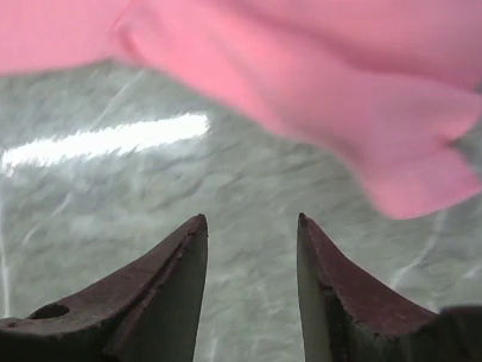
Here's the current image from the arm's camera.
> how far till the fingertips are even with the pink cloth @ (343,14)
Roughly is fine. Write numbers in words.
ten centimetres
> Is the pink cloth located at the right of the gripper, in this picture? Answer yes or no.
yes
